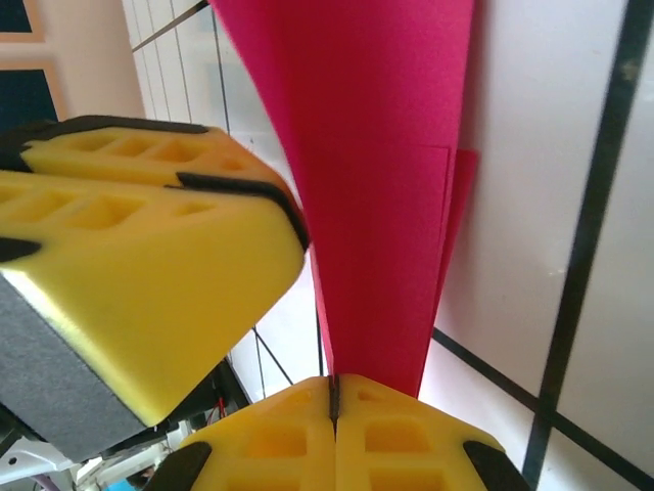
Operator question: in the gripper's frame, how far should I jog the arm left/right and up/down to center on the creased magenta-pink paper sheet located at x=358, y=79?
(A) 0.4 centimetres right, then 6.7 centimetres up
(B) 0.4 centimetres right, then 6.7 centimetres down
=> A
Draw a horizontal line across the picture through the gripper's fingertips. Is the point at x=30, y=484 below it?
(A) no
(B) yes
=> B
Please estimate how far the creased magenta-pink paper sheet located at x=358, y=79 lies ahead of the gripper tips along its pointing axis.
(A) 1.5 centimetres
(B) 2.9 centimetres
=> A
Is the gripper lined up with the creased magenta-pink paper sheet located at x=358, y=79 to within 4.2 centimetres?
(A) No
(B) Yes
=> A
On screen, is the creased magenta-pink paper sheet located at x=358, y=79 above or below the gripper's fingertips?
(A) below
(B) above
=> B
